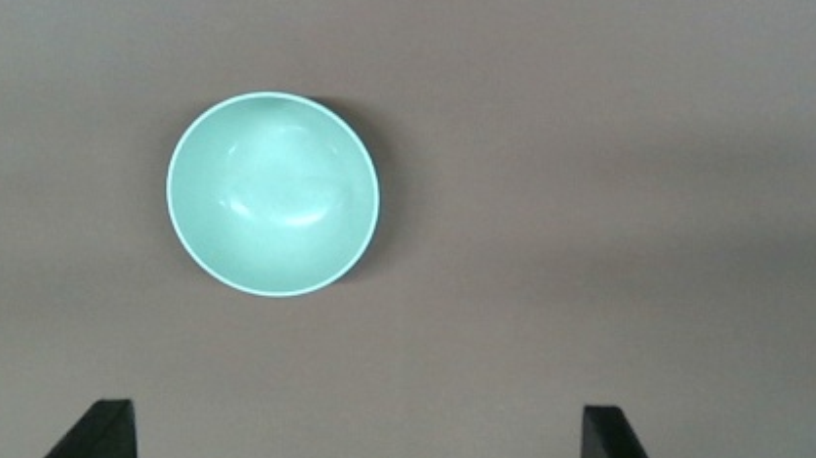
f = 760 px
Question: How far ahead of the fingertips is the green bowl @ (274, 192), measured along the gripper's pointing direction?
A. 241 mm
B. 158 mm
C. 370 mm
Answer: C. 370 mm

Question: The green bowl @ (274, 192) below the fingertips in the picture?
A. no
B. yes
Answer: A. no

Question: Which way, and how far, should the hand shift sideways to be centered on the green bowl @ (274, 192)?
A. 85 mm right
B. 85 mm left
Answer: B. 85 mm left

